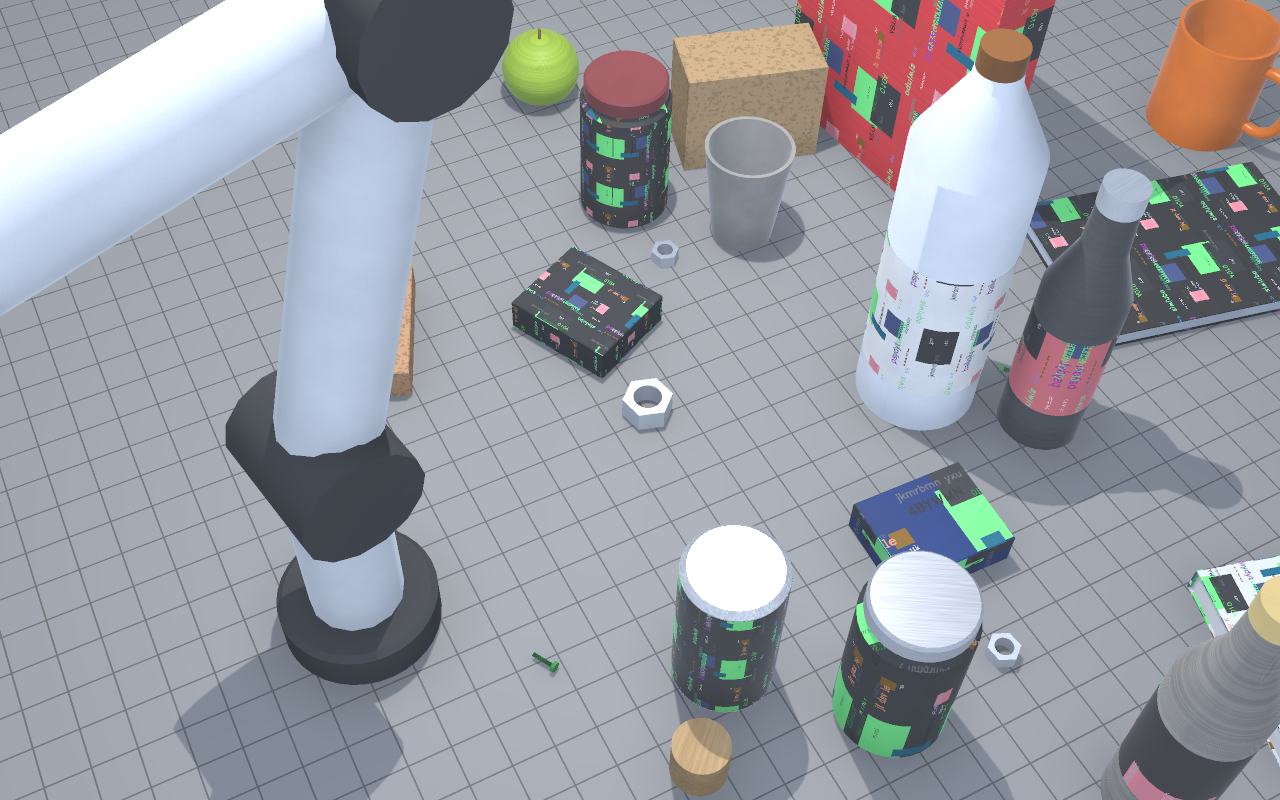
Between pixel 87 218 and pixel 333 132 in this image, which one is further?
pixel 333 132

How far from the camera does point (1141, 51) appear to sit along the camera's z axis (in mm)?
1337

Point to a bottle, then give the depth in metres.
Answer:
(953, 240), 0.909 metres

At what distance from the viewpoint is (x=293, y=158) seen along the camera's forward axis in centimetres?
122.2

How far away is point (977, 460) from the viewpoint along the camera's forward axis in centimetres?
104.4

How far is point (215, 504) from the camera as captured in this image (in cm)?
100.5

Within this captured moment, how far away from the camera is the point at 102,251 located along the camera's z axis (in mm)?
604

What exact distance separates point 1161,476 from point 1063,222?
0.243m

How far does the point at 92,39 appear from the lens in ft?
4.304

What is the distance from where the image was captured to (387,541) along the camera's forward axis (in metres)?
0.865

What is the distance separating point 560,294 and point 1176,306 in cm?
47.3

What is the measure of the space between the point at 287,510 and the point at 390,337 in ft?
0.385

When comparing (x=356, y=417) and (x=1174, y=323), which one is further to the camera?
(x=1174, y=323)

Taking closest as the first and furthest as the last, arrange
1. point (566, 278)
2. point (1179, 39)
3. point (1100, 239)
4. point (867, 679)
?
point (867, 679) < point (1100, 239) < point (566, 278) < point (1179, 39)

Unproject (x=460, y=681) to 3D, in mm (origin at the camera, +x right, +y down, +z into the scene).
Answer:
(-114, 179, 926)

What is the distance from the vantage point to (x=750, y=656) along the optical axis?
0.859m

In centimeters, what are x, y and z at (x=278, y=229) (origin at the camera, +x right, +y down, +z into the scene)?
(-29.0, -13.7, 117.0)

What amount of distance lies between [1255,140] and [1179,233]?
164mm

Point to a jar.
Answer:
(625, 139)
